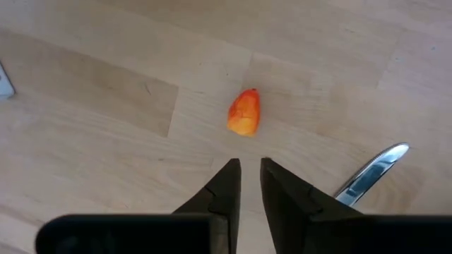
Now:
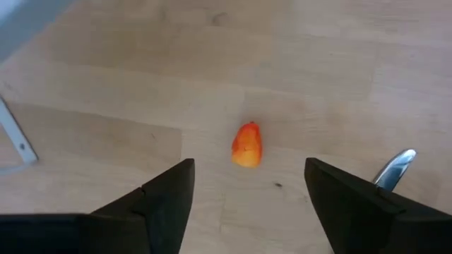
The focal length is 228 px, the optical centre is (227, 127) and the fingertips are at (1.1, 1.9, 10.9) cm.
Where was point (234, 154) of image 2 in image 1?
[230, 120]
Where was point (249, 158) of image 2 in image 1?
[245, 126]
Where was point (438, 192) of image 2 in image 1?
[420, 188]
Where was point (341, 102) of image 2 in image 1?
[348, 84]
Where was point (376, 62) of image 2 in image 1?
[395, 49]
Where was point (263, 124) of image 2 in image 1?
[264, 94]
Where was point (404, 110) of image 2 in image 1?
[410, 103]
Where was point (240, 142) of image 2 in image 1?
[238, 109]
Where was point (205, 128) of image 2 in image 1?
[204, 89]
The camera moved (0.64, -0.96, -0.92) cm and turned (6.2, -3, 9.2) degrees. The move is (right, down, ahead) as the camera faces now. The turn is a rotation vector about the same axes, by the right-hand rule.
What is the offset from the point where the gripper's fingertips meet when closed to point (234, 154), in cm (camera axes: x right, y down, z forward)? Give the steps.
In image 1: (230, 120)
Lens distortion: small
With the camera's turn undone = (230, 120) rotated by (-6.2, 3, -9.2) degrees = (243, 143)
Disparity in y = 143 - 154 = -11 px
Pixels from centre = 143 - 127 = 16 px
Depth = (focal length × move down - pixels from centre × move ahead) / disparity = (228 × (-0.96) - 16 × (-0.92)) / (-11) = (-218.88 - (-14.72)) / (-11) = -204.16 / (-11) = 18.6 cm
Right of the camera = (x - centre x) × depth / focal length = (234 - 227) × 18.6 / 228 = 0.6 cm
Down from the camera = (y - centre y) × depth / focal length = (154 - 127) × 18.6 / 228 = 2.2 cm
From the fingertips = (right, down, depth) - fingertips = (0.6, 2.2, 18.6) - (1.1, 1.9, 10.9) = (-0.5, 0.3, 7.7) cm
Between the fingers? no
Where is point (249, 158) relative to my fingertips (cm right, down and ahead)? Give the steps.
In image 1: (245, 126)
Lens distortion: small, but there's too little parallax to triangulate reliably
Depth ≈ 17.6 cm
Right of the camera = (x - centre x) × depth / focal length = (249 - 227) × 17.6 / 228 = 1.7 cm
Down from the camera = (y - centre y) × depth / focal length = (158 - 127) × 17.6 / 228 = 2.4 cm
From the fingertips = (right, down, depth) - fingertips = (1.7, 2.4, 17.6) - (1.1, 1.9, 10.9) = (0.6, 0.5, 6.7) cm
Between the fingers? no
